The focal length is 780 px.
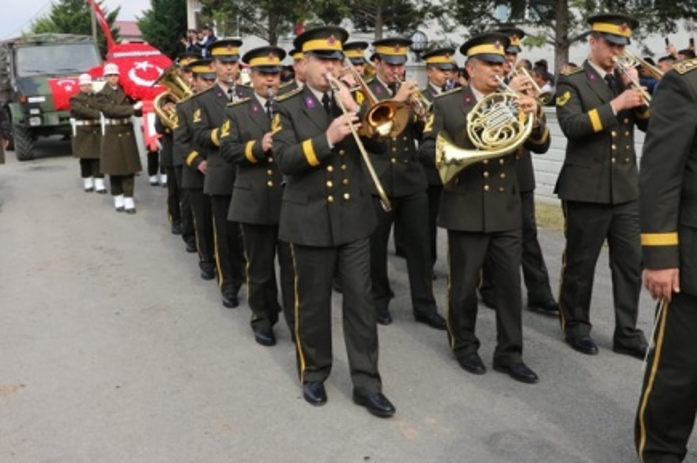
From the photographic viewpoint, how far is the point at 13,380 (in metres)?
5.00

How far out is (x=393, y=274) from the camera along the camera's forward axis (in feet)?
25.1

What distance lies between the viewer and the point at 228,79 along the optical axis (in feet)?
23.8

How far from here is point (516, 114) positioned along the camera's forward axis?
15.8 ft

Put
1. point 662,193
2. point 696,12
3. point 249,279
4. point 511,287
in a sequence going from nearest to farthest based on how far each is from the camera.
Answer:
point 662,193, point 511,287, point 249,279, point 696,12

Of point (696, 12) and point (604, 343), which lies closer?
point (604, 343)

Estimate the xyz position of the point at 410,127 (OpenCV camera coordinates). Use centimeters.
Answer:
(52, -87, 647)

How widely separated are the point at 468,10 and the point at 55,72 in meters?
9.50

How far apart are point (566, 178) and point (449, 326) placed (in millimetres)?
1289

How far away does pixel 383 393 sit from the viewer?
4.78 metres

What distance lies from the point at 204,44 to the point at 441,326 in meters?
16.1

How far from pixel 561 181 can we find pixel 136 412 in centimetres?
316

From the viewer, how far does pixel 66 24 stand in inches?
2072

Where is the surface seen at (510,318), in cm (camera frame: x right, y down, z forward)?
(101, 54, 494)

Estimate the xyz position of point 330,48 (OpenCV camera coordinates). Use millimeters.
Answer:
(-100, -1030, 4366)

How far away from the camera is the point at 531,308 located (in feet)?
21.1

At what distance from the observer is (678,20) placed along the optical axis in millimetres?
13732

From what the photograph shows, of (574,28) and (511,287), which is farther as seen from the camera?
(574,28)

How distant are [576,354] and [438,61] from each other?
2.73 meters

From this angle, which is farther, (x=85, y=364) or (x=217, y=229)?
(x=217, y=229)

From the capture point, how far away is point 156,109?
9.45 m

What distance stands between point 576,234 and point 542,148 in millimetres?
694

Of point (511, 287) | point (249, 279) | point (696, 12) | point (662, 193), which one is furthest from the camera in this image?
point (696, 12)
